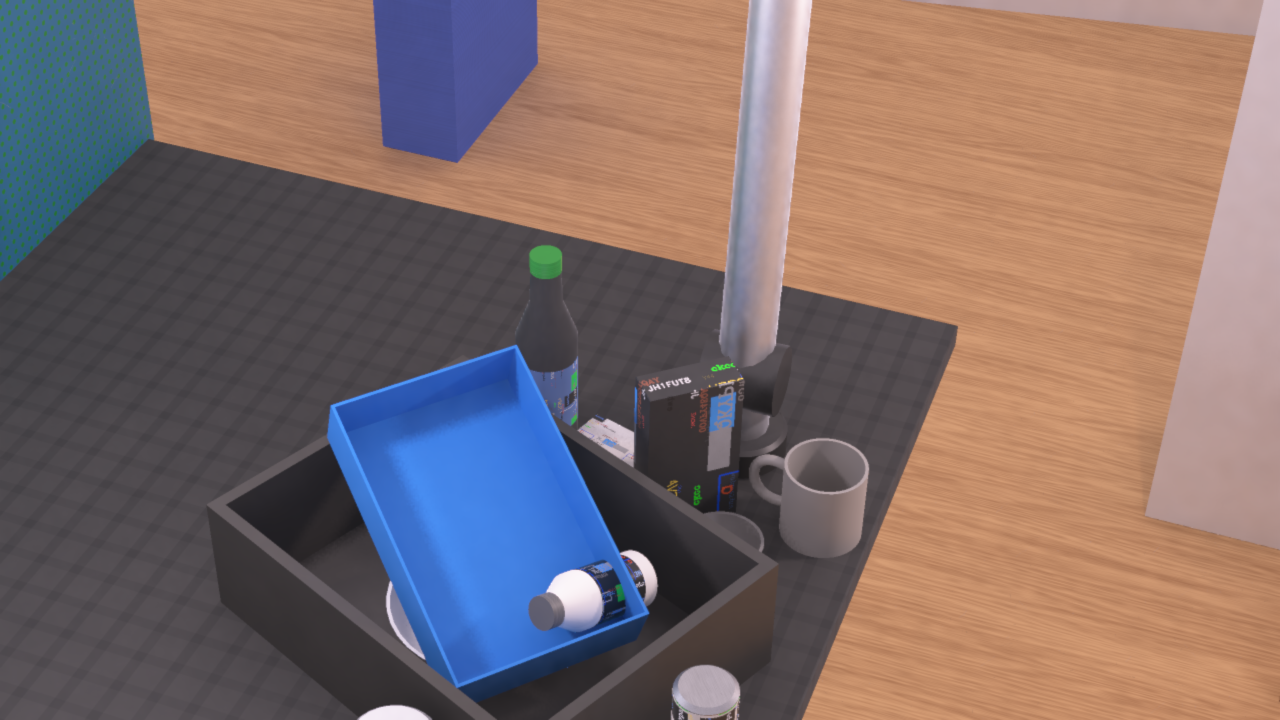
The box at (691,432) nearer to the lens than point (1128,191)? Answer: yes
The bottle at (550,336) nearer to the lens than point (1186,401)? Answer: yes
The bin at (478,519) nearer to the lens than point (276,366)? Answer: yes
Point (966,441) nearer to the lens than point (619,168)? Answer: yes
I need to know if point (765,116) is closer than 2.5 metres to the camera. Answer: yes
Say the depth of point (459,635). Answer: 1.76 metres
